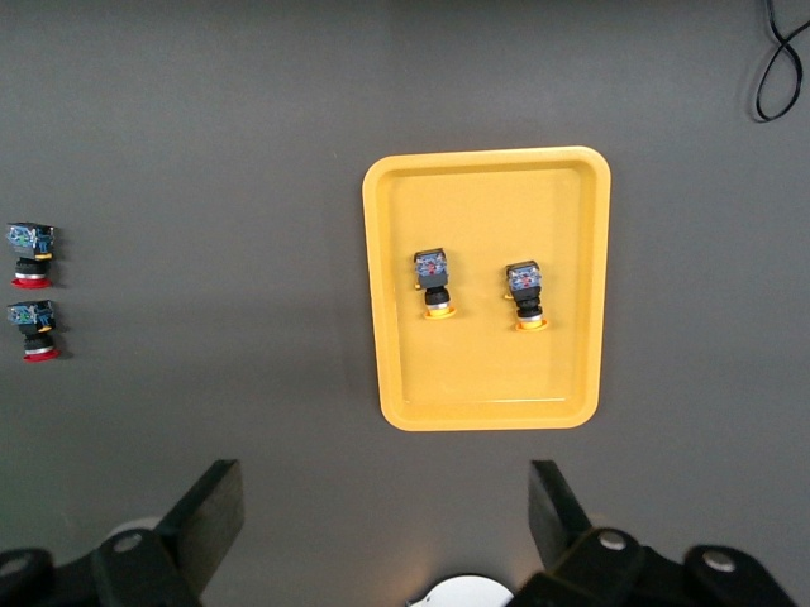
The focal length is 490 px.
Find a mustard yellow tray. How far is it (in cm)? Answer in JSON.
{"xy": [462, 372], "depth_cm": 62.1}
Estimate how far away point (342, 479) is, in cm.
68.2
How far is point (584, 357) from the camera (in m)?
0.588
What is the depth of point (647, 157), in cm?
53.4
